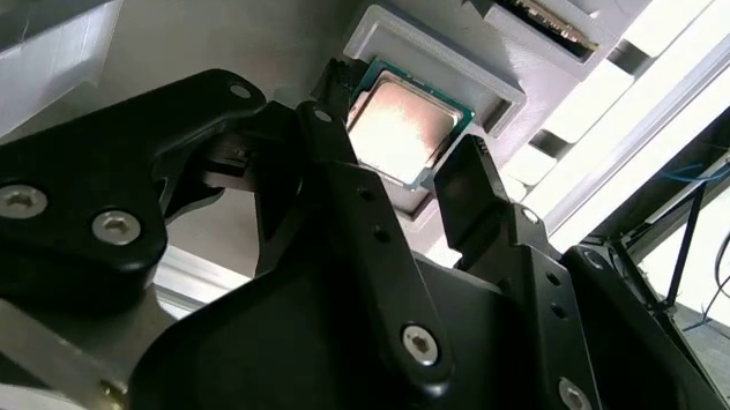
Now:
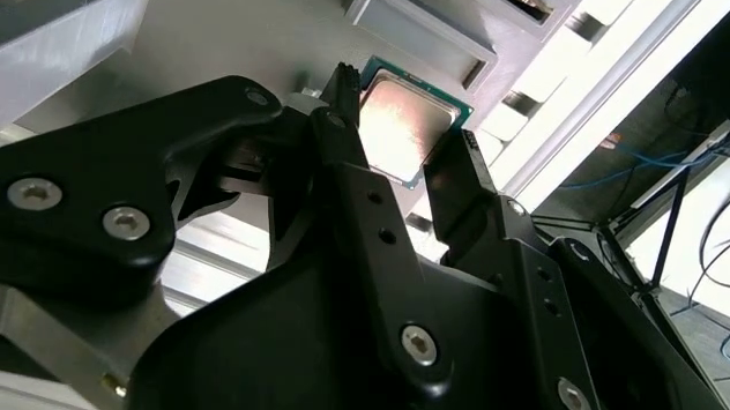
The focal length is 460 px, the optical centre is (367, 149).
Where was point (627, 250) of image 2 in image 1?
[640, 264]
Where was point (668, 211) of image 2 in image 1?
[683, 225]
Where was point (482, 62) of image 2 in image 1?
[507, 102]
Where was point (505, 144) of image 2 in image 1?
[530, 188]
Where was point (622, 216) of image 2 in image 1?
[634, 230]
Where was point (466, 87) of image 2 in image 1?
[487, 130]
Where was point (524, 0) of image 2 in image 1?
[564, 34]
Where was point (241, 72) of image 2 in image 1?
hidden
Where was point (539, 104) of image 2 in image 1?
[571, 144]
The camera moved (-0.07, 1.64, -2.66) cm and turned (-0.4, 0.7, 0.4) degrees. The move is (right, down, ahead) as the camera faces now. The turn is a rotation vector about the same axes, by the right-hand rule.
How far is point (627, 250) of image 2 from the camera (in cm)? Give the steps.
Match in image 1: (640, 264)
Lens distortion: small
Without the rotation = (640, 264) rotated by (0.4, -0.7, -0.4) degrees = (633, 258)
Parallax in y = 258 - 250 = 8 px, too small to triangulate
Depth ~ 120.9 cm
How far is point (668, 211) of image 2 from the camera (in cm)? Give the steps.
Match in image 1: (683, 225)
Lens distortion: small
Without the rotation = (683, 225) rotated by (0.4, -0.7, -0.4) degrees = (675, 219)
Parallax in y = 219 - 211 = 8 px, too small to triangulate
Depth ~ 112.9 cm
